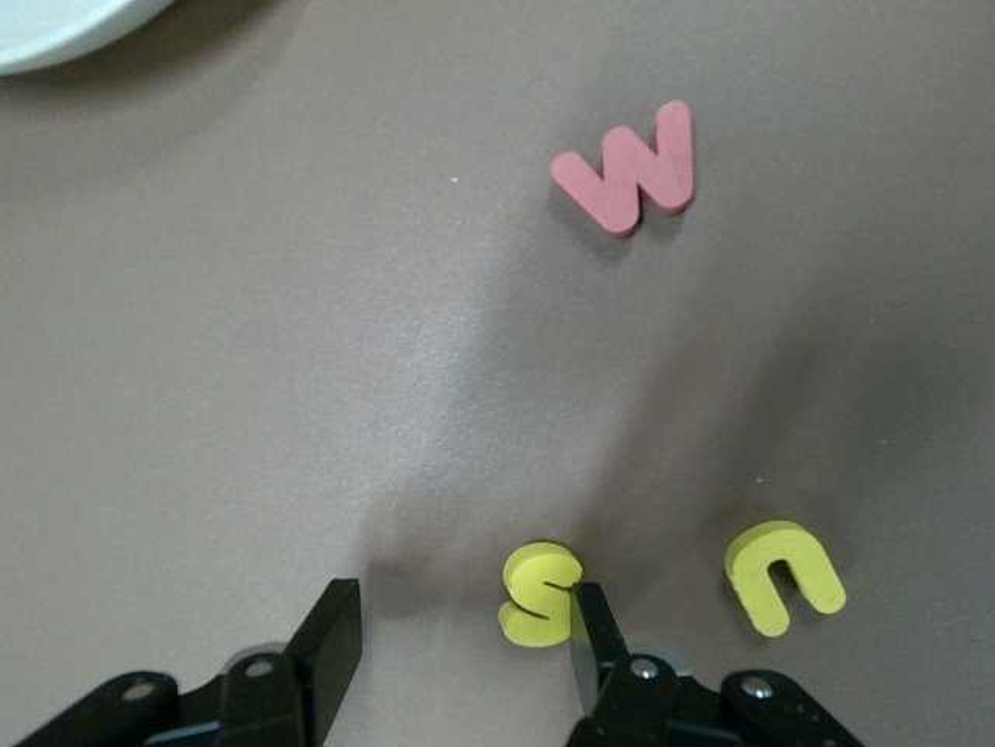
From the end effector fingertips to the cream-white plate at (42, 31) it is 7.3 in.
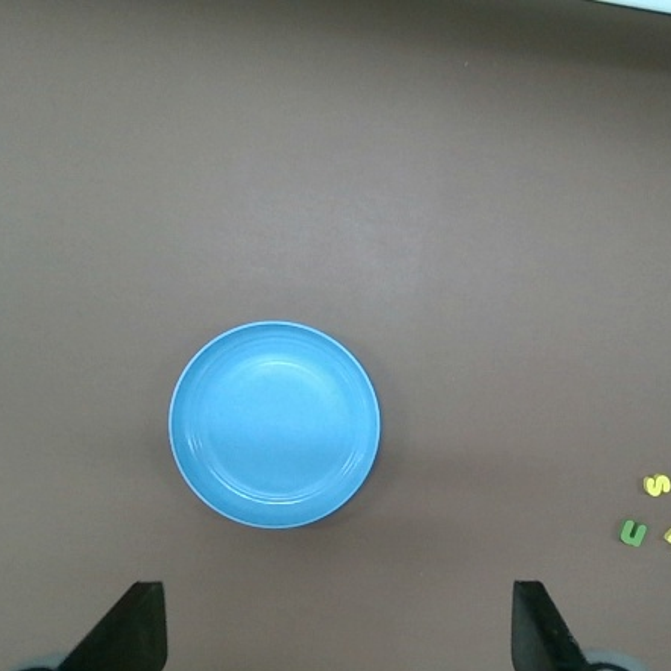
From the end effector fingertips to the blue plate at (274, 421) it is 16.5 in.
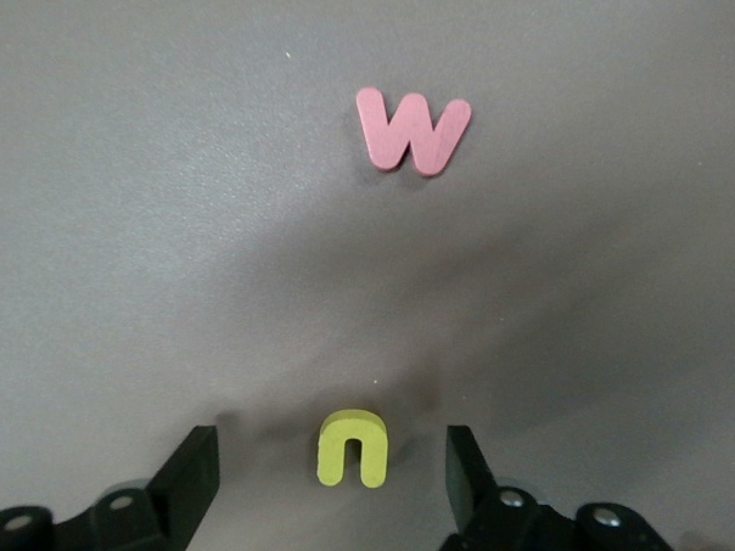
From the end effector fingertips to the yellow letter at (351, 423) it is 0.6 in.
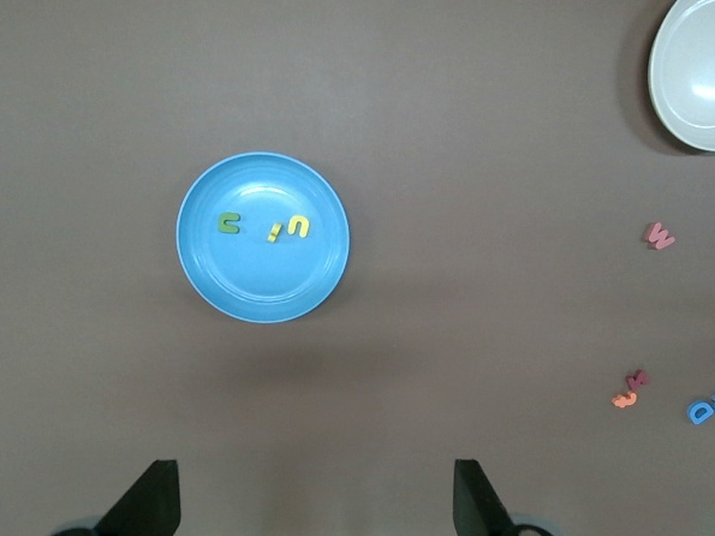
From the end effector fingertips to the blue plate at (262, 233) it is 16.6 in.
